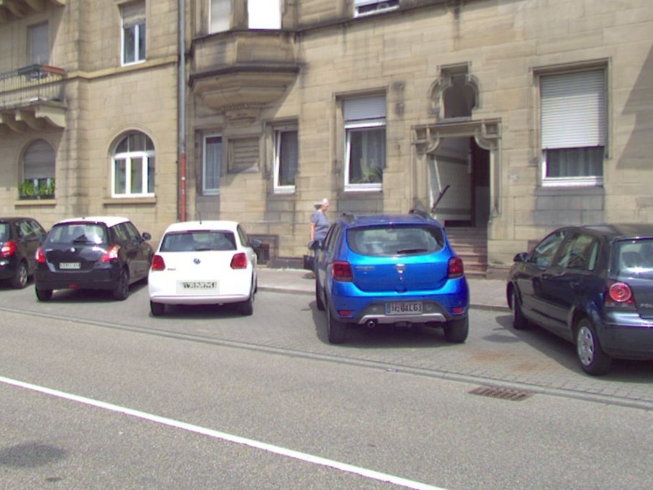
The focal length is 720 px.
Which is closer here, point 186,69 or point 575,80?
point 575,80

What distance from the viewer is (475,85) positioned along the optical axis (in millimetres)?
14789

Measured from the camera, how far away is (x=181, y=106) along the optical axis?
18536 mm

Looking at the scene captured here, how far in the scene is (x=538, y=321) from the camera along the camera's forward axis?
383 inches

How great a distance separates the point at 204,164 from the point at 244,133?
1693 mm

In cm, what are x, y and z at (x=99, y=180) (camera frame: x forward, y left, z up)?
(2046, 665, 184)

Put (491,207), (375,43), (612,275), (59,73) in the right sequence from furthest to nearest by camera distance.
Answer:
(59,73), (491,207), (375,43), (612,275)

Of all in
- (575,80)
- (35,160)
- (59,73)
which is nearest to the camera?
(575,80)

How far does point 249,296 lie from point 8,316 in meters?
4.29

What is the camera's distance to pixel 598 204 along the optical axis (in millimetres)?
13558

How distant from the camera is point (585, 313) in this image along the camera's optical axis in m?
8.25

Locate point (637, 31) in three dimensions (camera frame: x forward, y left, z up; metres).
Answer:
(13.13, -5.17, 3.53)

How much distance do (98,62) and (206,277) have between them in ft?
39.8

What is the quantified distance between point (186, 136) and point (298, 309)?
26.5ft

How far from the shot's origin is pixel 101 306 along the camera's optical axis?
12539mm

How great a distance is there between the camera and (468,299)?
9064 mm

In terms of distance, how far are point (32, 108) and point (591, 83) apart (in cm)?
1465

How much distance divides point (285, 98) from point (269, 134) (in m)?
0.97

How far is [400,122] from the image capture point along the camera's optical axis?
50.6 feet

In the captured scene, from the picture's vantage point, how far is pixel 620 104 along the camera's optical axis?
13332 millimetres

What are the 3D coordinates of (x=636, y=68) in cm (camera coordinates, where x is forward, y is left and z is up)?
(1317, -516, 293)

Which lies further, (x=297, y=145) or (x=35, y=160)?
(x=35, y=160)
